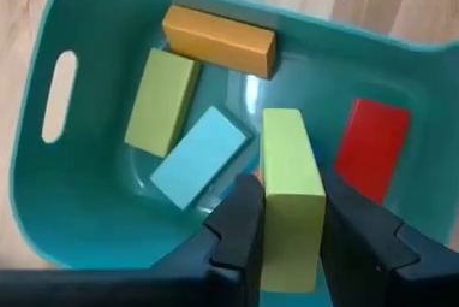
**How much length does the light green block at (171, 70) have?
A) 1.5 in
B) 2.4 in**
B

**Give me the width of the light green block at (171, 70), please.
A) 2.4 in
B) 4.6 in
C) 8.8 in
D) 1.3 in**
D

**How long is the orange block at (230, 43)?
A) 1.7 in
B) 2.5 in**
B

